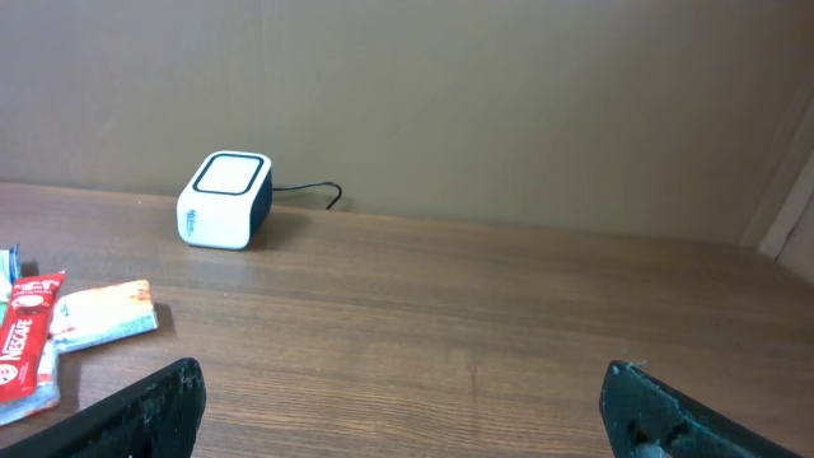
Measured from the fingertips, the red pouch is 35.0 centimeters away.
